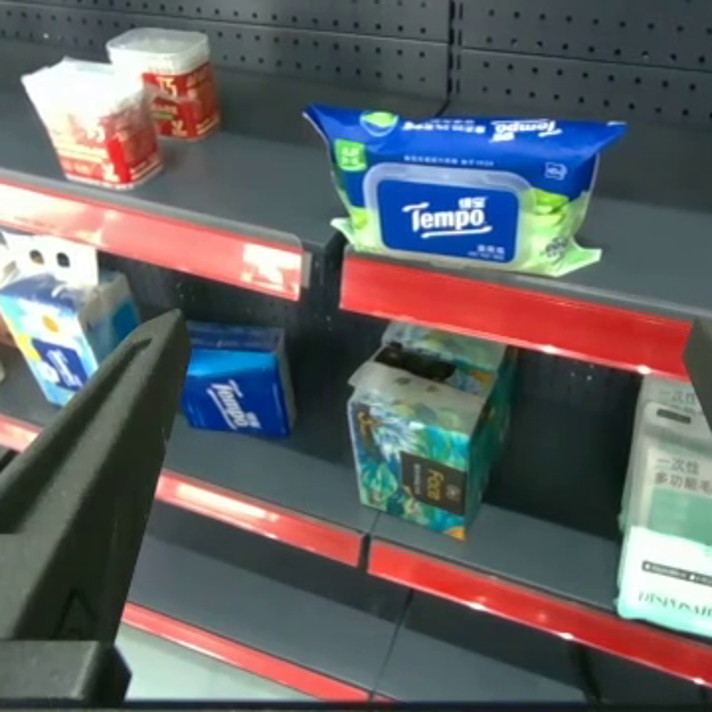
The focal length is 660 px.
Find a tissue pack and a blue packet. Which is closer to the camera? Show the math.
Tissue pack: pixel (238, 386), depth ≈ 77.6 cm
Blue packet: pixel (461, 186), depth ≈ 41.7 cm
Comparison: 41.7 < 77.6
Closer to the camera: blue packet
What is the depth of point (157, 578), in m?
1.04
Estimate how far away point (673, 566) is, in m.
0.67
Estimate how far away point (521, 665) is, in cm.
95.5
